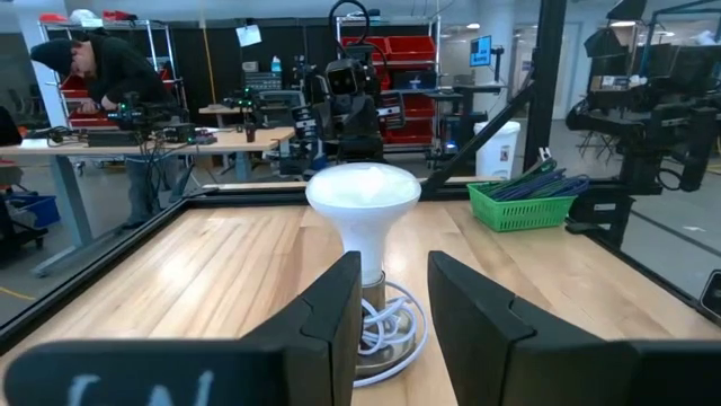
Need depth of the spot at (417, 365) from the camera. Give it in cm. Tell me briefly.
That's 33.5cm.
Which is at a greater distance from the camera, the spot at (371, 113) or the spot at (294, 201)? Tell me briefly.
The spot at (294, 201) is more distant.
How far are the spot at (250, 54) and the spot at (576, 264) from each other, in cm? Tell me briefly.
Straight line: 470.2cm.
camera distance: the spot at (250, 54) less than the spot at (265, 146)? Yes or no?
No
What's the front-to-back distance from the spot at (576, 264) to the spot at (41, 222), relative to the camera, in cm? Tell me briefly.
About 247.2cm further away.
What is the Euclidean distance between the spot at (371, 113) and the spot at (294, 201), in cm? Tell me briefly.
30.7cm
Find the distance between the spot at (265, 146) and the spot at (417, 365). Give it in cm. Tell me briefly.
Best guess: 188.0cm.
